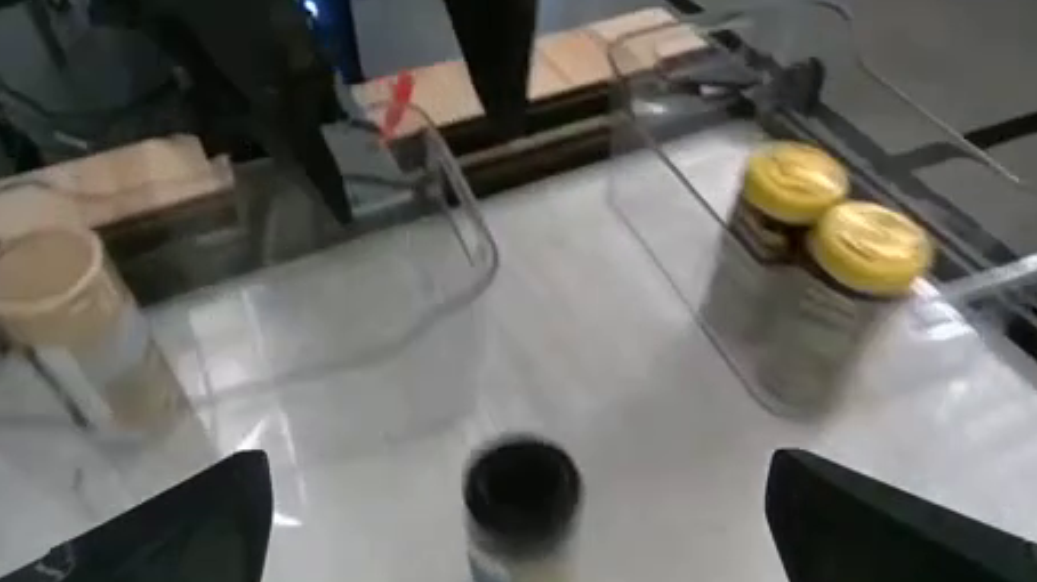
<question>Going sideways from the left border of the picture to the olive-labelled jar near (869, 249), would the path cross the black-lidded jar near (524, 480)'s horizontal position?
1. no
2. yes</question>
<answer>2. yes</answer>
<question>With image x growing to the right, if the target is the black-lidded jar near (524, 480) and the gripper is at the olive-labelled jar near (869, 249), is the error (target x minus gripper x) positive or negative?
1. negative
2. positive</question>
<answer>1. negative</answer>
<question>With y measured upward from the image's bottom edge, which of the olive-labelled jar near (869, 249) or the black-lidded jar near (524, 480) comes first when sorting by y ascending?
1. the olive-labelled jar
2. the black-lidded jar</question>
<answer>2. the black-lidded jar</answer>
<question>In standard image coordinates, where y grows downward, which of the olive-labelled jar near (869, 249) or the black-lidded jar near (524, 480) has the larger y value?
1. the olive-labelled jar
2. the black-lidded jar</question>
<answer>2. the black-lidded jar</answer>
